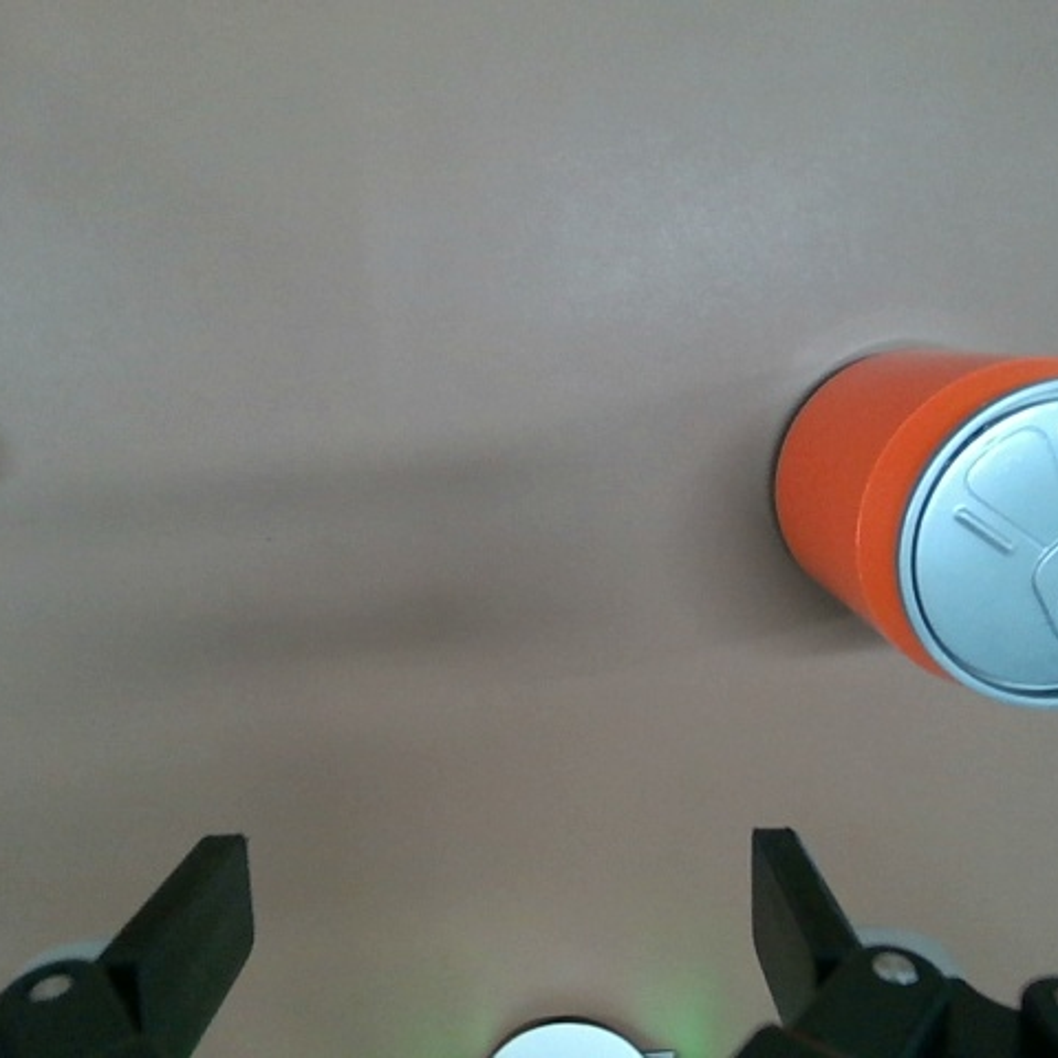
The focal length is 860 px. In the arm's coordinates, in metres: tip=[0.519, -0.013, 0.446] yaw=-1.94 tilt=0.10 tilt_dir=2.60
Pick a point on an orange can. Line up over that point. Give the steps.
Orange can: at (1021, 516)
Going straight down, the gripper lands at: (548, 480)
Offset right in the picture ≈ 0.230 m
Offset up in the picture ≈ 0.012 m (measured parallel to the ground, though from here the point appears below the landing spot)
Picture right, in the arm's axes = (cos(yaw), sin(yaw)) = (cos(-1.94), sin(-1.94)) = (-0.361, -0.933)
Picture up, in the arm's axes = (-sin(yaw), cos(yaw)) = (0.933, -0.361)
Move = offset right * picture right + offset up * picture up = 0.230 * (-0.361, -0.933) + 0.012 * (0.933, -0.361) = (-0.072, -0.219) m
Goal = tip + move = (0.519, -0.013) + (-0.072, -0.219) = (0.447, -0.232) m
Length of the move = sqrt((-0.072)^2 + (-0.219)^2) = 0.231 m
Already lined up (within 0.02 m)? 0.231 >= 0.02, so no
